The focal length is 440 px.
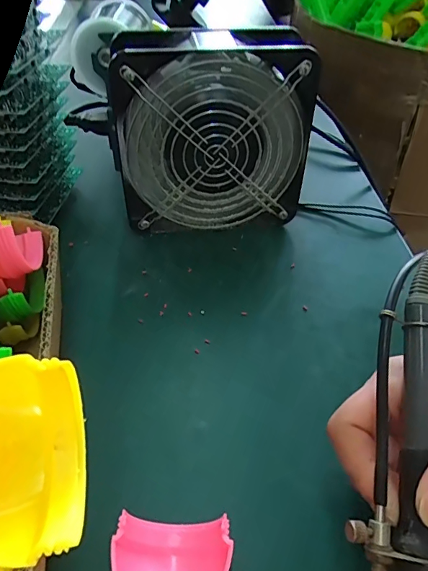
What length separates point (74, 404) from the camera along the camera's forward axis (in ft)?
0.460

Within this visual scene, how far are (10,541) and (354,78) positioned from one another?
659mm

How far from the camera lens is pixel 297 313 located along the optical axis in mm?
331

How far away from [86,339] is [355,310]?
19.8 centimetres

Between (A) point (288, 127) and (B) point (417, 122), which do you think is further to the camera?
(B) point (417, 122)

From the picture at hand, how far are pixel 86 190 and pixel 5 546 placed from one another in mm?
357

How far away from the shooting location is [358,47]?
557 mm

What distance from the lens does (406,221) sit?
2.497 ft

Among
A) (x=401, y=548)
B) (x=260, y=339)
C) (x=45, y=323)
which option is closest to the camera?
(x=401, y=548)

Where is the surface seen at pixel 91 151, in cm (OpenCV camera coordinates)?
(-11.9, -13.1, 43.2)

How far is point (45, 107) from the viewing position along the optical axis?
0.359 metres

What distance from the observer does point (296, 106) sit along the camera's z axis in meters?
0.325

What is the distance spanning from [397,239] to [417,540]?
0.277 meters

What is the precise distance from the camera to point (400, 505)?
0.181 m

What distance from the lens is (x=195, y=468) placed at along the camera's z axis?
0.270 metres

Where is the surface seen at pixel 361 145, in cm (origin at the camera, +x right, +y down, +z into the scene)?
(23.6, -22.5, 71.1)

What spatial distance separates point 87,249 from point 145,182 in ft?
0.246

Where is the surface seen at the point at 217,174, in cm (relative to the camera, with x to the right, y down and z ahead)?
(0.3, -8.7, 35.0)

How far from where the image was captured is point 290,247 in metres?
0.382

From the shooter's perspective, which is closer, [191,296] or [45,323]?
[45,323]

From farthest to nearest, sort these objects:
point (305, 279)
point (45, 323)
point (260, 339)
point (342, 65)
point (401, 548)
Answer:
1. point (342, 65)
2. point (305, 279)
3. point (260, 339)
4. point (45, 323)
5. point (401, 548)

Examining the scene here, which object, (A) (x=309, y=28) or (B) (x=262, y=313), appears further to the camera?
(A) (x=309, y=28)

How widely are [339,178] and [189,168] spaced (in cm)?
19.8
